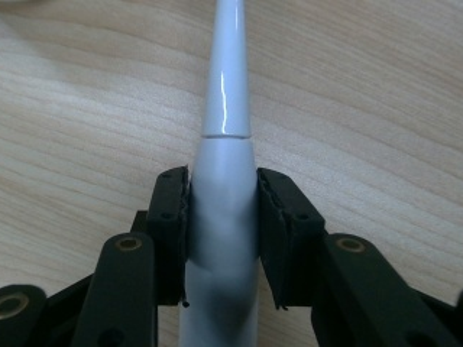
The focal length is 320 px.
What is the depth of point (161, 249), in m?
0.075
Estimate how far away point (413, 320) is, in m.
0.049
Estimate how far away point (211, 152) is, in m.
0.089
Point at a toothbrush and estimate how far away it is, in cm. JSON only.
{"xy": [219, 317], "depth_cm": 8.6}
